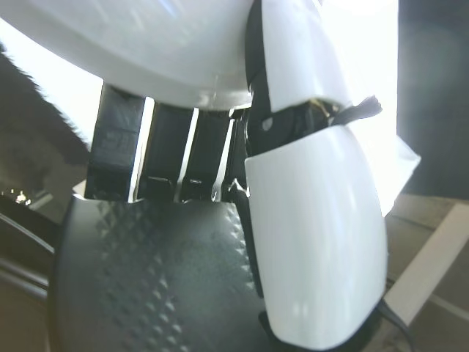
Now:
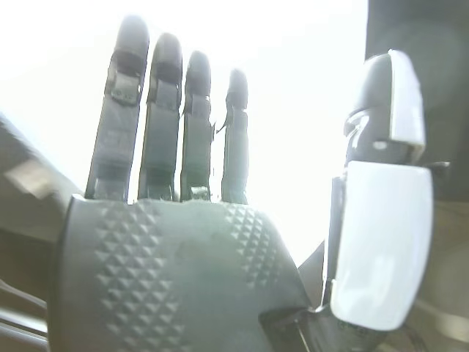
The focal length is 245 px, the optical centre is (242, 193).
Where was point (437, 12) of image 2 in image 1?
out of view
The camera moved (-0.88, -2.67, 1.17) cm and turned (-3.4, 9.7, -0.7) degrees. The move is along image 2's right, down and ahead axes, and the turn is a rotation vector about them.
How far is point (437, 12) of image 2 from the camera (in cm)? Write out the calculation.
Match in image 1: out of view, so can't triangulate
Depth: about 54.5 cm
